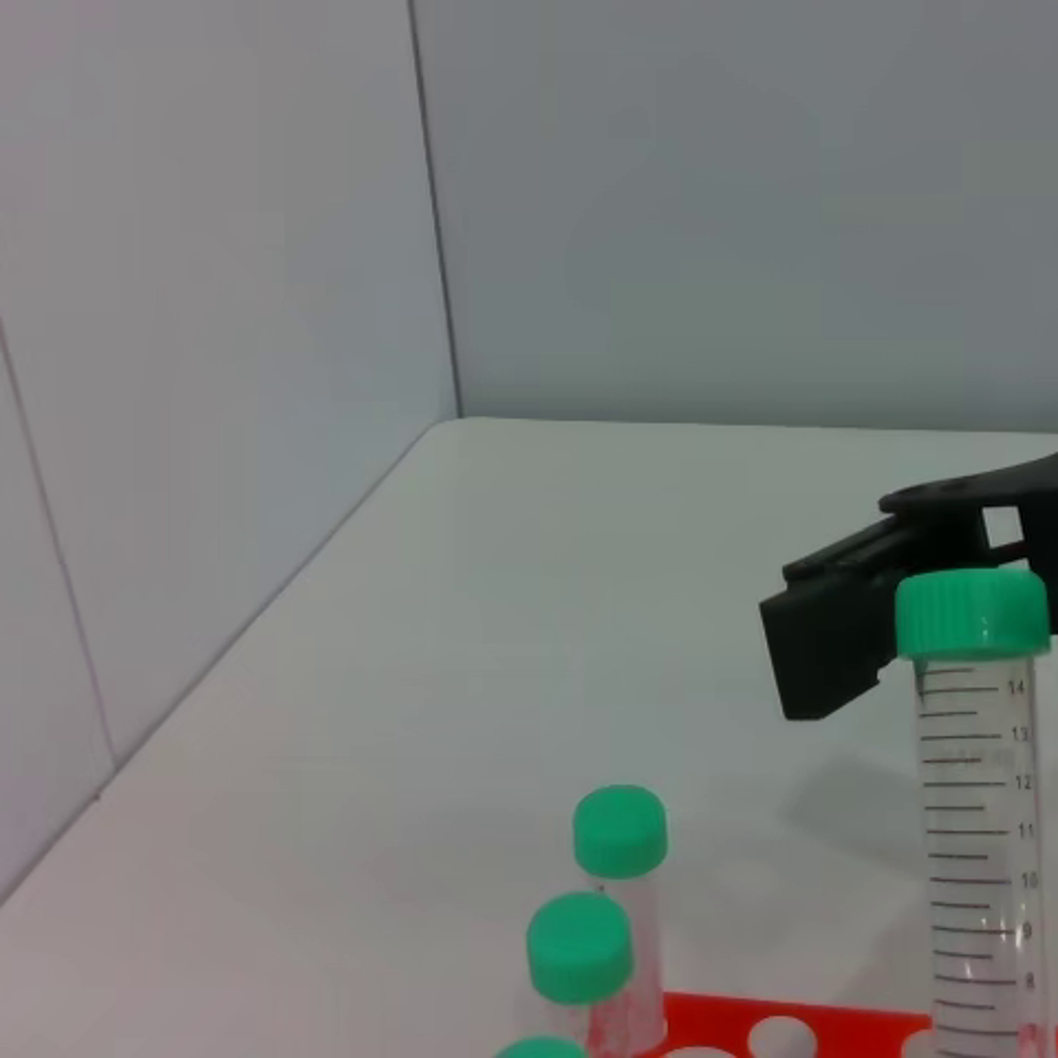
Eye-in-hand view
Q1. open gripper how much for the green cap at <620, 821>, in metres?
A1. 0.020 m

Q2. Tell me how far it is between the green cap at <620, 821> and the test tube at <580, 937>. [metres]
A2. 0.036 m

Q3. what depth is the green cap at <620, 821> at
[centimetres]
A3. 29.1 cm

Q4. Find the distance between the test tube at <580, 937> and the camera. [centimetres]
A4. 26.0 cm

